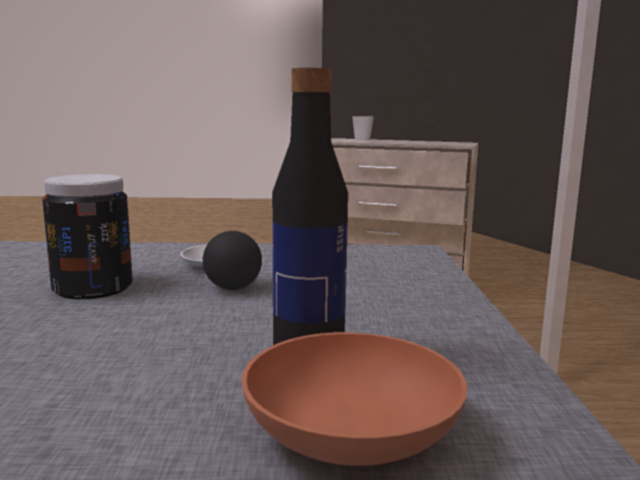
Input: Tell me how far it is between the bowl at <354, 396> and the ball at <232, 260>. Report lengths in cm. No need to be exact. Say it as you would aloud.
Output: Twenty-five centimetres.
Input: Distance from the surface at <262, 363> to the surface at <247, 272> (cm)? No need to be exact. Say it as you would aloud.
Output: Twenty-four centimetres.
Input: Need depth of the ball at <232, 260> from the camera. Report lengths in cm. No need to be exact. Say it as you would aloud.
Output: Sixty-one centimetres.
